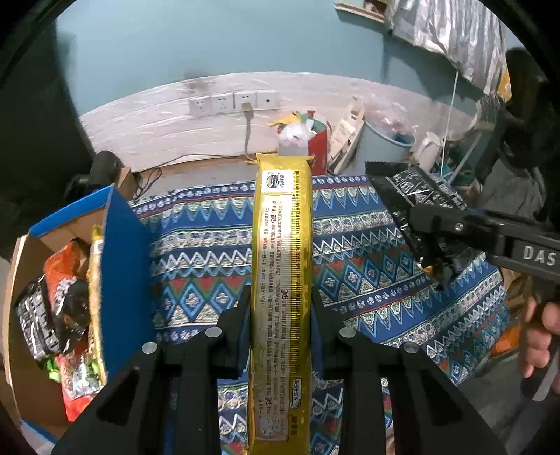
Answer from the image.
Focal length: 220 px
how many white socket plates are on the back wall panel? There are three socket plates.
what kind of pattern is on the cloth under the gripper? diamonds and zigzag bands
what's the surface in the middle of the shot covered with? It's covered with a patterned cloth, mostly blue.
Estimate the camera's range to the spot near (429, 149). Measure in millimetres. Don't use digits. eight hundred twenty millimetres
